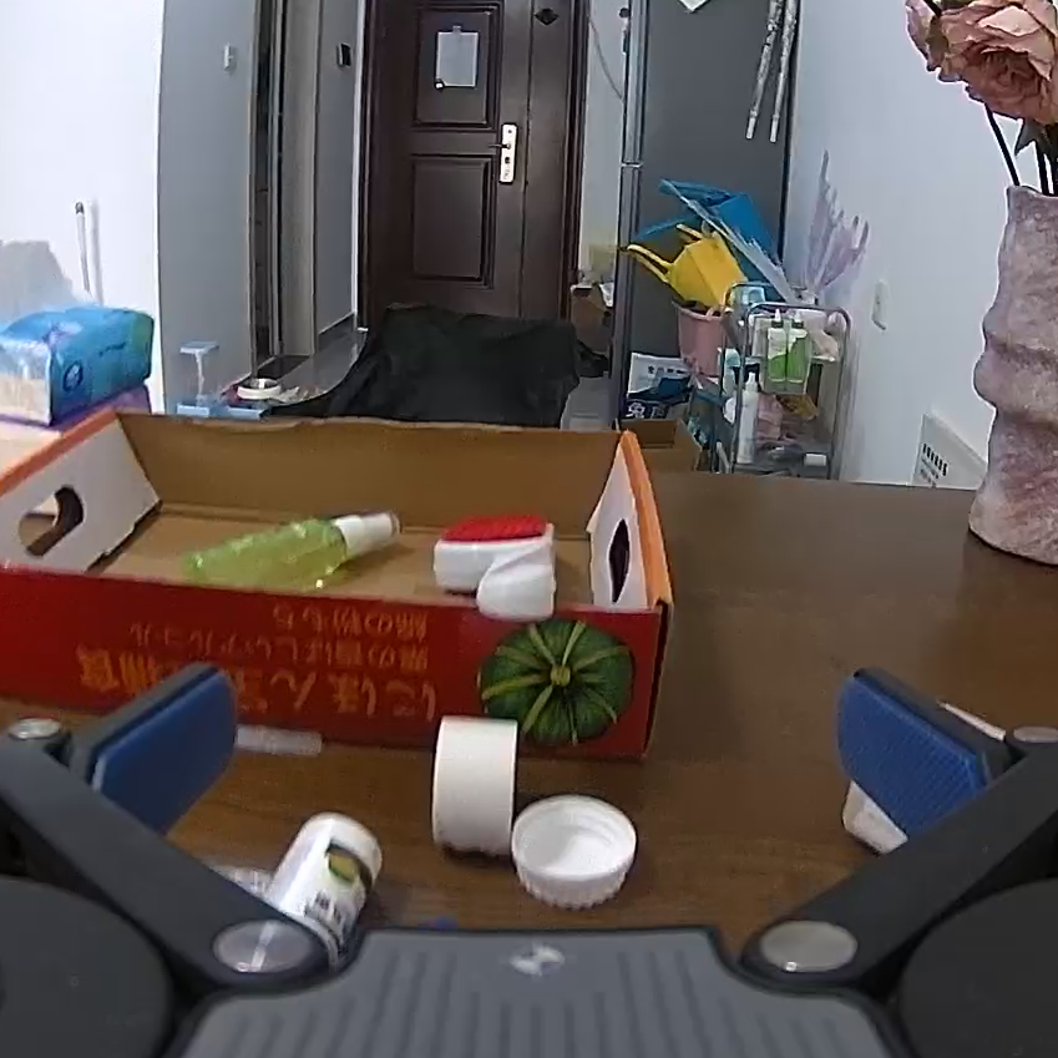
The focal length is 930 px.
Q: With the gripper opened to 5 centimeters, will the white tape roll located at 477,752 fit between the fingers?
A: yes
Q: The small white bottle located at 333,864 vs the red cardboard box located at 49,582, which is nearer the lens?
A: the small white bottle
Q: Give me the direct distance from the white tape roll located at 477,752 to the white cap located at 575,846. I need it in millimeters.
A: about 46 millimeters
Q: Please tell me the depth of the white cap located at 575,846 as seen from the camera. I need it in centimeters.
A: about 29.0 centimeters
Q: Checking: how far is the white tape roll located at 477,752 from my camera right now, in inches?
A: about 11.6 inches
